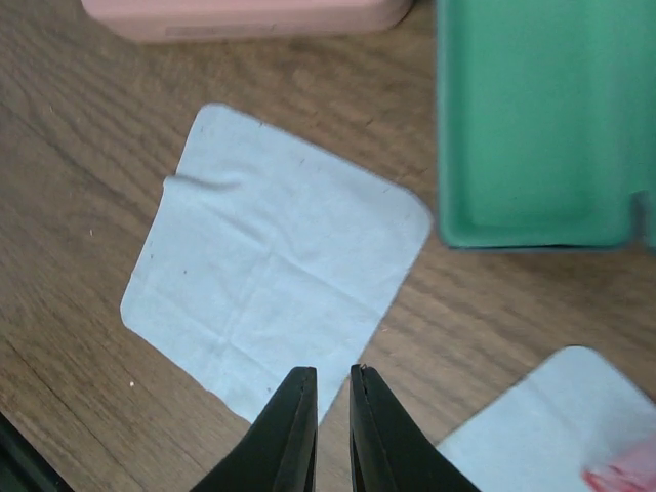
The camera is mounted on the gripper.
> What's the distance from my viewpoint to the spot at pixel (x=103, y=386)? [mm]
242mm
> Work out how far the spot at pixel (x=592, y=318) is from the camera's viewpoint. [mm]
154mm
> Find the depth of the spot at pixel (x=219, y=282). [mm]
211mm
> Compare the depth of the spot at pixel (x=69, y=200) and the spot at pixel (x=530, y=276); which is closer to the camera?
the spot at pixel (x=530, y=276)
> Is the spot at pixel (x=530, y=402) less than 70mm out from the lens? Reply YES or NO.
NO
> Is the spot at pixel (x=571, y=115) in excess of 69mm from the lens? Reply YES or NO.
YES
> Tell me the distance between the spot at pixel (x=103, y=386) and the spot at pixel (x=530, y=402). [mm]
235mm
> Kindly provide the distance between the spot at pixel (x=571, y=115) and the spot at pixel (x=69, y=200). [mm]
272mm
